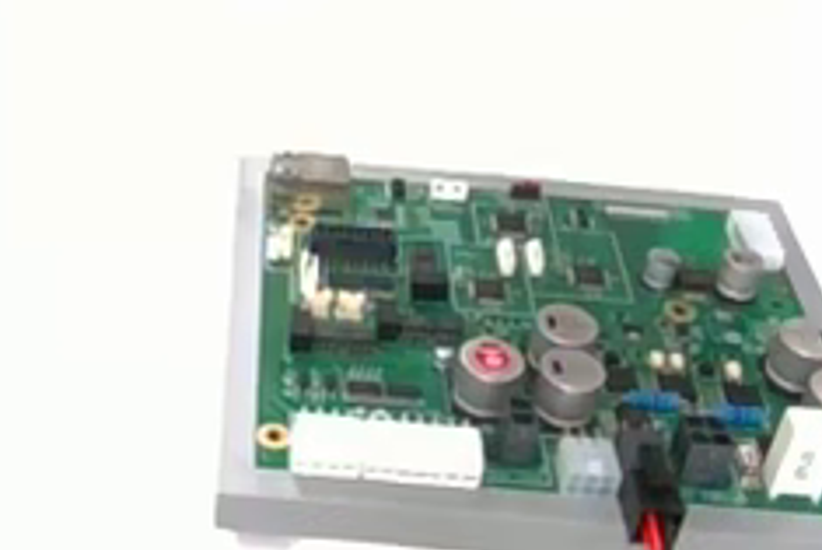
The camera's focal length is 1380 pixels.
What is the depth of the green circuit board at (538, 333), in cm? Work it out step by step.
Real size ≈ 15.7 cm
Edge pixels: (262, 310), (781, 354)
Apparent size = √((781 − 262)² + (354 − 310)²) = 521 px
Depth = focal length × real size / apparent size = 1380 × 15.7 / 521 = 41.6 cm
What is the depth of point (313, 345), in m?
0.416
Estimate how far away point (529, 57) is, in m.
0.874
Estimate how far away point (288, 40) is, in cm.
86.9
